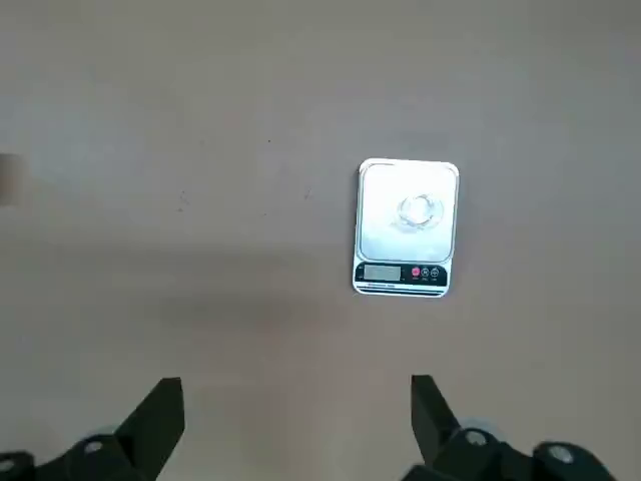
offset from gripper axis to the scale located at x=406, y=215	Right 130 mm, up 45 mm
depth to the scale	569 mm
